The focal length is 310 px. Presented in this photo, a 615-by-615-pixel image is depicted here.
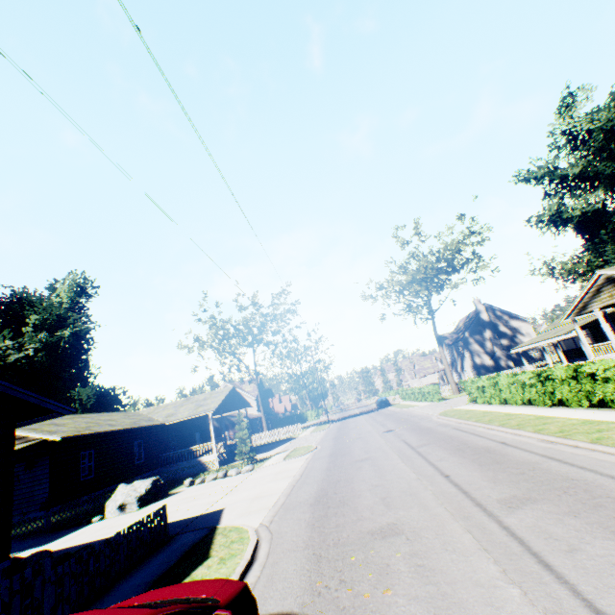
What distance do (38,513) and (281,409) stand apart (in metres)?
59.0

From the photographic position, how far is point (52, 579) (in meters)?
5.87

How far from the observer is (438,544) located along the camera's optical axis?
5.44 meters

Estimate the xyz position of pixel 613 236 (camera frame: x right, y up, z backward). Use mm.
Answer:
(48677, 11233, -48906)

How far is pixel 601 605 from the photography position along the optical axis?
3.38 meters

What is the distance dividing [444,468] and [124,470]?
22.0 m

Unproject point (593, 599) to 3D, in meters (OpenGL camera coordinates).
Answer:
(3.25, -3.32, -3.50)

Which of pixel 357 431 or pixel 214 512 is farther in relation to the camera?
pixel 357 431

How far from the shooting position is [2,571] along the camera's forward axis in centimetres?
736

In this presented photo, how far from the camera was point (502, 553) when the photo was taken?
472cm

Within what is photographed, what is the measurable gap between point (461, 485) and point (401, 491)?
1603 mm

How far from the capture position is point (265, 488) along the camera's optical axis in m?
12.9

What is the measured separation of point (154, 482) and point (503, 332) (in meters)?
48.3

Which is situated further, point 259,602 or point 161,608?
point 259,602

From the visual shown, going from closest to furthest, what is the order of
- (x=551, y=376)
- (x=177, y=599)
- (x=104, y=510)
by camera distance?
1. (x=177, y=599)
2. (x=551, y=376)
3. (x=104, y=510)

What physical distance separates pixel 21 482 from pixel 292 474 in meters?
14.9

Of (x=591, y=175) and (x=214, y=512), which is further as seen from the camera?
(x=591, y=175)

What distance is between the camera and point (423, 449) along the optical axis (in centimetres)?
1307

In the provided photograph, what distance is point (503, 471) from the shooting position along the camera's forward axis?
322 inches

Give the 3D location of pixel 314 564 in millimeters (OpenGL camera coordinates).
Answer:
(137, -4901, -5863)

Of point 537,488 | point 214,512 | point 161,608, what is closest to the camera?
point 161,608

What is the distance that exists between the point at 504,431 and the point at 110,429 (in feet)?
73.2

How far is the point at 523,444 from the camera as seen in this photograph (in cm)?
1016
